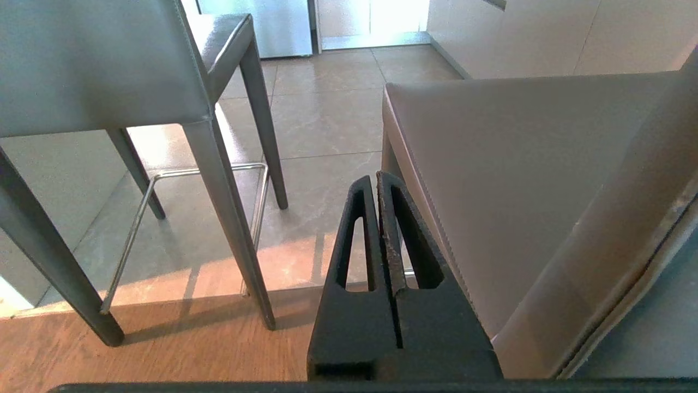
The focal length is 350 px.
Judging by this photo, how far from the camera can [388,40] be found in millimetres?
2257

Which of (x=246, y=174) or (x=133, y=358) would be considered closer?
(x=133, y=358)

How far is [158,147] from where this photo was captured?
1462 mm

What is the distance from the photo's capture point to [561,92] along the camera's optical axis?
1.371 feet

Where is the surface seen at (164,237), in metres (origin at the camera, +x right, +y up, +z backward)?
(-0.582, -0.122, -1.054)

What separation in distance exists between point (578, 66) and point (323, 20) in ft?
5.276

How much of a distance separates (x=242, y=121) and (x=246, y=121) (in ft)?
0.059

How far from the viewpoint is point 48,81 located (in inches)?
16.17

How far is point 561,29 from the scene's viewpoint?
100.7cm

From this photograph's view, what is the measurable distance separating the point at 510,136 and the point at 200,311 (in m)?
0.818

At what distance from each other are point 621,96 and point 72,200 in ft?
4.334

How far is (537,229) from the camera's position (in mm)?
265

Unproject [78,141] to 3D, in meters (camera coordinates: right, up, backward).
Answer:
(-0.868, 0.176, -1.071)

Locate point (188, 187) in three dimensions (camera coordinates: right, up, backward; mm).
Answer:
(-595, 35, -1238)

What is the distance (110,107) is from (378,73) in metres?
1.690

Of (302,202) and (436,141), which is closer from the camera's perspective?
(436,141)

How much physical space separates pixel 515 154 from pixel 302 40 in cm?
203.3

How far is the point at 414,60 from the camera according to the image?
6.827 feet

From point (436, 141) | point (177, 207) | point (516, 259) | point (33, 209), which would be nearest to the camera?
point (516, 259)

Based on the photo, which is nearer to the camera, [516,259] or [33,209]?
[516,259]

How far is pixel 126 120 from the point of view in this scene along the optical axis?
1.498 feet

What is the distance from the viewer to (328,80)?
191.8cm

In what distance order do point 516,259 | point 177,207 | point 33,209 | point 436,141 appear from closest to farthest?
point 516,259 → point 436,141 → point 33,209 → point 177,207
